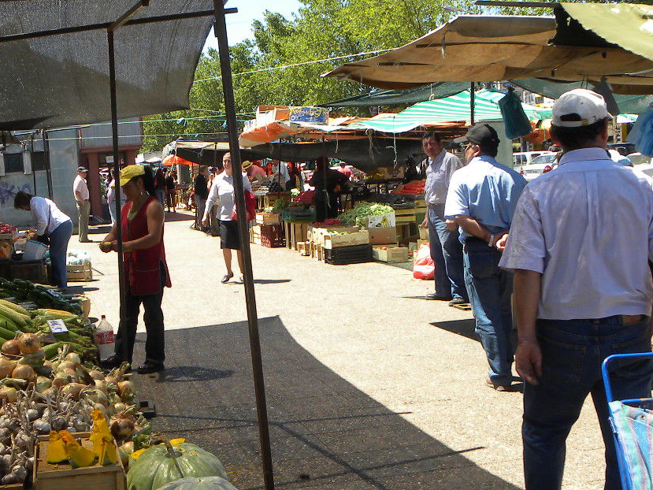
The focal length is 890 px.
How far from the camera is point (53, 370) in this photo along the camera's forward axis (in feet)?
21.0

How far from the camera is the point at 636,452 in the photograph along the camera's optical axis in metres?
3.43

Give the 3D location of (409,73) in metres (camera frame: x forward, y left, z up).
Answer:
(11.34, -1.01, 2.13)

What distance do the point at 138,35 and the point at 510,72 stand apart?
5227 millimetres

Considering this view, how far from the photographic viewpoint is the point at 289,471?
18.8 feet

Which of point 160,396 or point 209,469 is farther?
point 160,396

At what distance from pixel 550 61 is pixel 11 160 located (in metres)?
26.7

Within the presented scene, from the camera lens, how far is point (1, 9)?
666cm

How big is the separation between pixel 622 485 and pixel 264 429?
195cm

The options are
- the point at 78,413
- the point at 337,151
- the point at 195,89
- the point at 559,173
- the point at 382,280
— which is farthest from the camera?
the point at 195,89

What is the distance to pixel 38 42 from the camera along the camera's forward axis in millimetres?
8161

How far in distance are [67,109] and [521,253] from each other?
8643mm

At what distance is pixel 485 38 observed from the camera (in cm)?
963

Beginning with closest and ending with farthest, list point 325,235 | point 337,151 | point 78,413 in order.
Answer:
1. point 78,413
2. point 325,235
3. point 337,151

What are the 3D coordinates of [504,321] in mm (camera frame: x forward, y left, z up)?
(7722, -1479, -644)

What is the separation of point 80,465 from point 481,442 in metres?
3.06

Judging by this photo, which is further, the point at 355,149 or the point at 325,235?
the point at 355,149

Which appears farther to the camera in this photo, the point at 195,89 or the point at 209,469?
the point at 195,89

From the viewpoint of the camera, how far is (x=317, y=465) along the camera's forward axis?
19.1 ft

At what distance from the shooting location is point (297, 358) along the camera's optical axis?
9.06 m

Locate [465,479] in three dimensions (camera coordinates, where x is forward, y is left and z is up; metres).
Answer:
(5.48, -0.83, -1.42)

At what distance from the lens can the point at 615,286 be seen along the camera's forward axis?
12.9ft

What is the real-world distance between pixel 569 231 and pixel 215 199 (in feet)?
43.6
